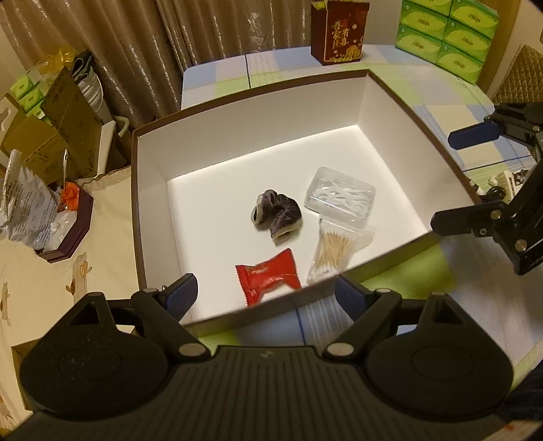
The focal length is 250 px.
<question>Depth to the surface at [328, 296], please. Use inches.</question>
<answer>The distance from the camera to the surface at [328, 296] is 11.0 in.</answer>
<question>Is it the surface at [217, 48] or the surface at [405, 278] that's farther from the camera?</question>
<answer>Between the surface at [217, 48] and the surface at [405, 278], the greater distance from the camera belongs to the surface at [217, 48].</answer>
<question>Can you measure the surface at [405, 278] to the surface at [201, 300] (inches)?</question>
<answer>Between the surface at [405, 278] and the surface at [201, 300], the distance is 10.2 in.</answer>
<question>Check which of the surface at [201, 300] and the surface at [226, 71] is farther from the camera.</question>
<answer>Of the surface at [201, 300] and the surface at [226, 71], the more distant from the viewpoint is the surface at [226, 71].</answer>
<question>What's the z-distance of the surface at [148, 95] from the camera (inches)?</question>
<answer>Relative to the camera, the surface at [148, 95] sits at a depth of 51.9 in.</answer>
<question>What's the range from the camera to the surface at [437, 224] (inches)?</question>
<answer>Seen from the camera, the surface at [437, 224] lies at a depth of 5.4 in.</answer>
